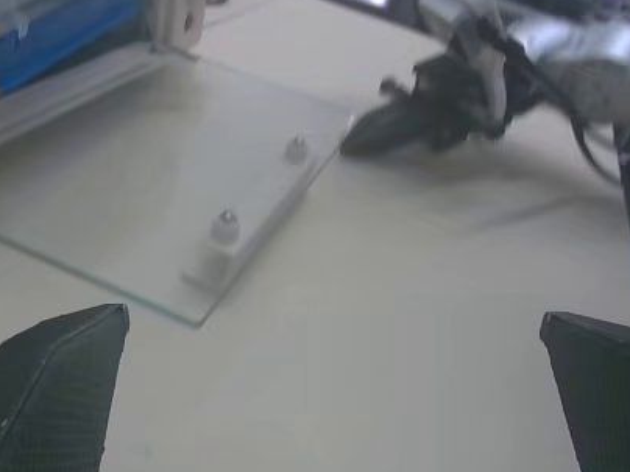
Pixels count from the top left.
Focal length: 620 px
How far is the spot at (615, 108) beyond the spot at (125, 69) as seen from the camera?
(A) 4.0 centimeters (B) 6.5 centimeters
(B)

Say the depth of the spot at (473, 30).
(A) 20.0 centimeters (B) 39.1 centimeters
(B)

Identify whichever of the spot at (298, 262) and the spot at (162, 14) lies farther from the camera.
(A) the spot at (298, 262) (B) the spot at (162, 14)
(B)

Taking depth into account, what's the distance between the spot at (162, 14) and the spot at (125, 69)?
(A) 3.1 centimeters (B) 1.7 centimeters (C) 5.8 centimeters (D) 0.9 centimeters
(C)

